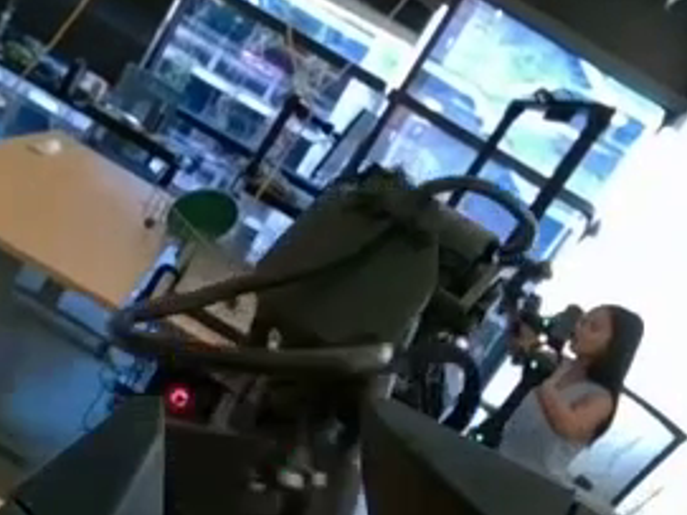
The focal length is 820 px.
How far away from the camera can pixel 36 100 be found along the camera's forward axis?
159.15 inches

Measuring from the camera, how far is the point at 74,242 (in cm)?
230.3

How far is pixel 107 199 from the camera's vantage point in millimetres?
2954

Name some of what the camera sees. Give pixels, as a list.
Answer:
- person (581, 369)

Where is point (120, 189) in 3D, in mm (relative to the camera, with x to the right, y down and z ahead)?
(-908, -279, 3237)

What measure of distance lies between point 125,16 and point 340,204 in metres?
4.289

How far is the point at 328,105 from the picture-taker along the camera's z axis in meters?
4.446

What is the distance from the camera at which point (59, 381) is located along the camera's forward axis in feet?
9.733

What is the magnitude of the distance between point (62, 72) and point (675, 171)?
323.7 cm

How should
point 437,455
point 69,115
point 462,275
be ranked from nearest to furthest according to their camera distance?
point 437,455, point 462,275, point 69,115

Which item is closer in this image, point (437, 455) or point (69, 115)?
point (437, 455)

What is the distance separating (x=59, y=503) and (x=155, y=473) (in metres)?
0.019

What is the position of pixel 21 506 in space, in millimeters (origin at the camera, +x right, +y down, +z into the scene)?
(-28, 21, 66)

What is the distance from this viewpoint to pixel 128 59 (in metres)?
4.311

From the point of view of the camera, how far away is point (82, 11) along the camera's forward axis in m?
4.249

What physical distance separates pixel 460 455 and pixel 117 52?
178.35 inches

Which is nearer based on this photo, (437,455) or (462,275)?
(437,455)

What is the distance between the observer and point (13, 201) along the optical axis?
2311mm
